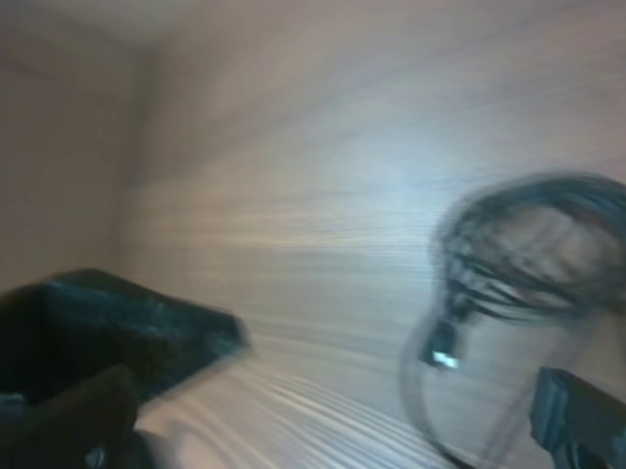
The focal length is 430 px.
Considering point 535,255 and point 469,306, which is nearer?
point 535,255

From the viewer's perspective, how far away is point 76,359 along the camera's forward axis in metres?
0.170

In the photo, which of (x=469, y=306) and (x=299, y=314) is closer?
(x=469, y=306)

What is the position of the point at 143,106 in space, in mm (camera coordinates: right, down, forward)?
(-325, -247, 835)

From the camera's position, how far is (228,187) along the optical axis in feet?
1.785

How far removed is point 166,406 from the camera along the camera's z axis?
589mm

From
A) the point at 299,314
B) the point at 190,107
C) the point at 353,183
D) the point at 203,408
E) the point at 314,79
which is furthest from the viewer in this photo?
the point at 190,107

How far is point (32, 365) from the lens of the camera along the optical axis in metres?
0.161

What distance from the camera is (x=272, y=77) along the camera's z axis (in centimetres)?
50.3

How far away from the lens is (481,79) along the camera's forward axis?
294mm

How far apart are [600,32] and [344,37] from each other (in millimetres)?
236

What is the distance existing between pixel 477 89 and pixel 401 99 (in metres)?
0.069

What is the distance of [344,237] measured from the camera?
37.6 centimetres

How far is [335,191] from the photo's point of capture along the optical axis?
0.393 meters

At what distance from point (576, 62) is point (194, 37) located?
61.1 cm

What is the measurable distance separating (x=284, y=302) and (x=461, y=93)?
0.252 meters

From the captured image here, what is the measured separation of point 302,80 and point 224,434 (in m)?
0.397

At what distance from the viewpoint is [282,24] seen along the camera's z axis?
19.77 inches

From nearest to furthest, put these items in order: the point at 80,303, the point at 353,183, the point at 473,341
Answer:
the point at 80,303, the point at 473,341, the point at 353,183

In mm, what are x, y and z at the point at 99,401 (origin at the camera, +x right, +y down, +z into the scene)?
(-40, 32, 82)

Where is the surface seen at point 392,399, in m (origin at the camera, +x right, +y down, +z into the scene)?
(0.060, 0.123, 0.314)

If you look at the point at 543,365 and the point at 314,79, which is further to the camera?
the point at 314,79

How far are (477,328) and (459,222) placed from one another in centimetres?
7.3
